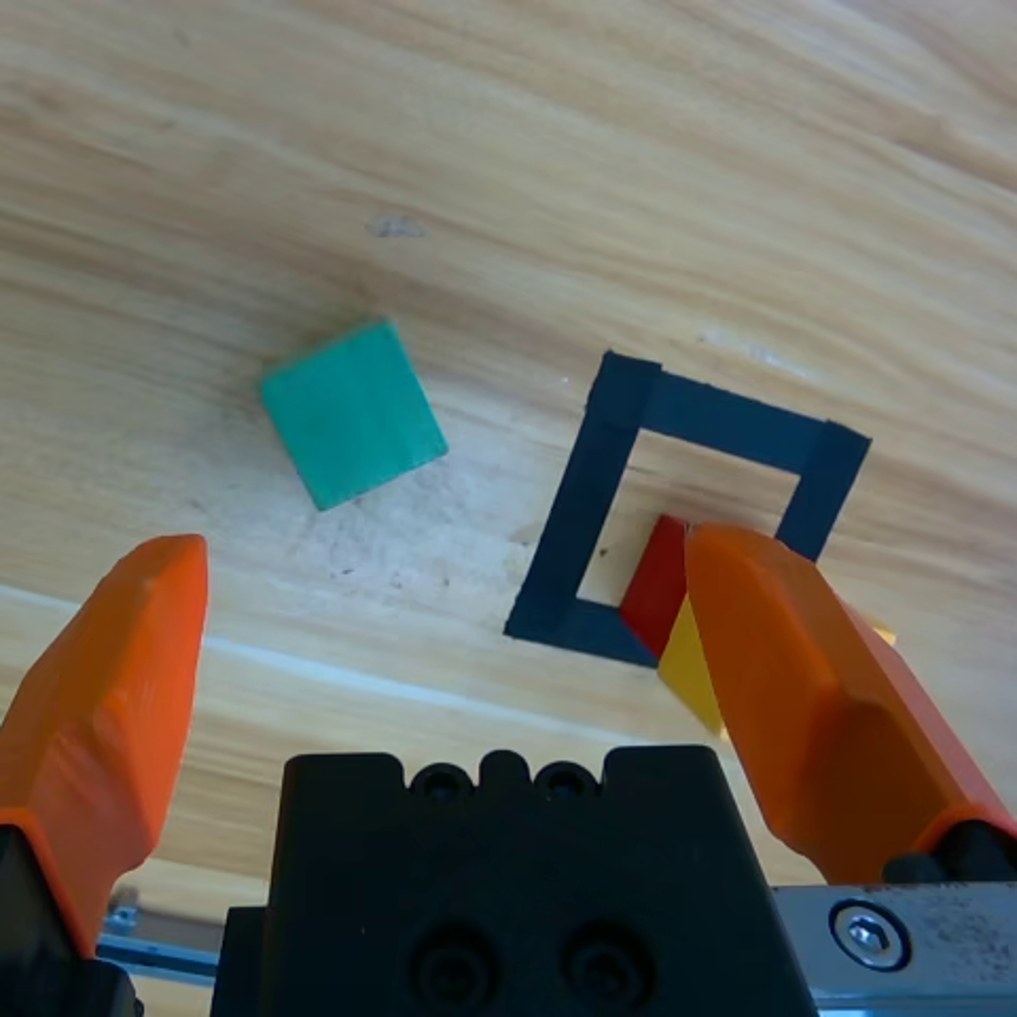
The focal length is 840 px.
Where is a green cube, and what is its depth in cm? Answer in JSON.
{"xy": [348, 407], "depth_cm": 22.5}
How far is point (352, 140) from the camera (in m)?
0.24
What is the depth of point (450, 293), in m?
0.26
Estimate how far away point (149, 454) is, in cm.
26.4
